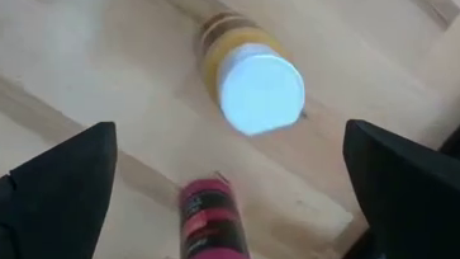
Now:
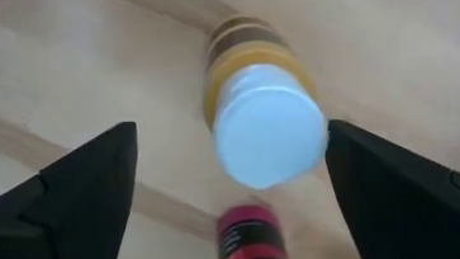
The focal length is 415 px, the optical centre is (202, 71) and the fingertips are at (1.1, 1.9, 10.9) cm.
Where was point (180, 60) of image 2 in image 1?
[171, 44]
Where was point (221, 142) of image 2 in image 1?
[224, 99]
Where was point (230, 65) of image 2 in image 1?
[232, 42]
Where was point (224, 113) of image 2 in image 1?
[230, 74]
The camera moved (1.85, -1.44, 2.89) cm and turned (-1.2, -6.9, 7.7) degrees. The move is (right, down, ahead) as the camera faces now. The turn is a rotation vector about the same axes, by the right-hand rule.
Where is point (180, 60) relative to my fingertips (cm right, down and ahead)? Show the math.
In image 1: (171, 44)
Lens distortion: small
Without the rotation = (171, 44) rotated by (1.2, 6.9, -7.7) degrees = (217, 36)
Disparity in x = 217 − 180 = 37 px
Pixels from centre = 217 − 202 = 15 px
Depth = (focal length × move right − pixels from centre × move ahead) ÷ disparity = (415 × 1.85 − 15 × 2.89) ÷ 37 = (767.75 − 43.35) ÷ 37 = 724.4 ÷ 37 = 19.6 cm
Right of the camera = (x − centre x) × depth ÷ focal length = (180 − 202) × 19.6 ÷ 415 = -1.0 cm
Down from the camera = (y − centre y) × depth ÷ focal length = (60 − 71) × 19.6 ÷ 415 = -0.5 cm
Offset = (right, down, depth) − fingertips = (-1.0, -0.5, 19.6) − (1.1, 1.9, 10.9) = (-2.1, -2.4, 8.7) cm
If I closed now, would that point be between the fingertips? no
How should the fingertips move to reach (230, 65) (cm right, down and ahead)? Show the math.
In image 1: (232, 42)
Lens distortion: small
Without the rotation = (232, 42) rotated by (1.2, 6.9, -7.7) degrees = (278, 26)
Disparity in x = 278 − 230 = 48 px
Pixels from centre = 278 − 202 = 76 px
Depth = (focal length × move right − pixels from centre × move ahead) ÷ disparity = (415 × 1.85 − 76 × 2.89) ÷ 48 = (767.75 − 219.64) ÷ 48 = 548.11 ÷ 48 = 11.4 cm
Right of the camera = (x − centre x) × depth ÷ focal length = (230 − 202) × 11.4 ÷ 415 = 0.8 cm
Down from the camera = (y − centre y) × depth ÷ focal length = (65 − 71) × 11.4 ÷ 415 = -0.2 cm
Offset = (right, down, depth) − fingertips = (0.8, -0.2, 11.4) − (1.1, 1.9, 10.9) = (-0.3, -2.1, 0.5) cm
If I closed now, would that point be between the fingertips? maybe
